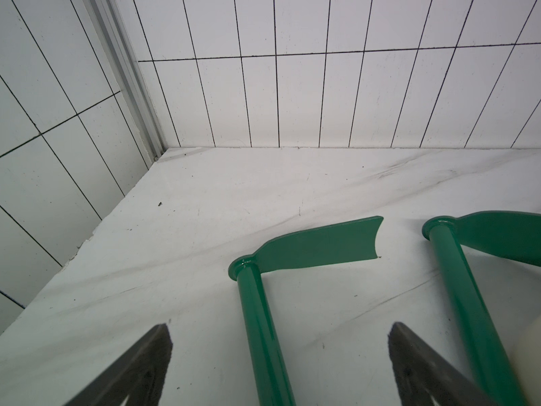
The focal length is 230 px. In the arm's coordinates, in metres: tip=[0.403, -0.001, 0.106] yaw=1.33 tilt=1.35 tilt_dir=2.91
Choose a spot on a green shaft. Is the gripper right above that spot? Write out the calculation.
Green shaft: pixel (271, 375)
Where the gripper would land: (273, 387)
Offset right in the picture ≈ -0.001 m
Offset up in the picture ≈ 0.006 m
Picture right, in the arm's axes = (cos(yaw), sin(yaw)) = (cos(1.33), sin(1.33)) = (0.238, 0.971)
Picture up, in the arm's axes = (-sin(yaw), cos(yaw)) = (-0.971, 0.238)
Move = offset right × picture right + offset up × picture up = -0.001 × (0.238, 0.971) + 0.006 × (-0.971, 0.238) = (-0.006, 0.000) m
New position = tip + move = (0.403, -0.001) + (-0.006, 0.000) = (0.397, -0.001) m
Distance to move = √((-0.006)² + 0.000²) = 0.006 m
Lined up (within 0.02 m)? 0.006 < 0.02, so yes
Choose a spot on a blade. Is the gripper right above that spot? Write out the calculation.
Blade: pixel (537, 233)
Where the gripper would land: (273, 387)
Offset right in the picture ≈ 0.226 m
Offset up in the picture ≈ 0.094 m
Picture right, in the arm's axes = (cos(yaw), sin(yaw)) = (cos(1.33), sin(1.33)) = (0.238, 0.971)
Picture up, in the arm's axes = (-sin(yaw), cos(yaw)) = (-0.971, 0.238)
Move = offset right × picture right + offset up × picture up = 0.226 × (0.238, 0.971) + 0.094 × (-0.971, 0.238) = (-0.037, 0.242) m
New position = tip + move = (0.403, -0.001) + (-0.037, 0.242) = (0.366, 0.241) m
Distance to move = √((-0.037)² + 0.242²) = 0.245 m
Lined up (within 0.02 m)? 0.245 ≥ 0.02, so no
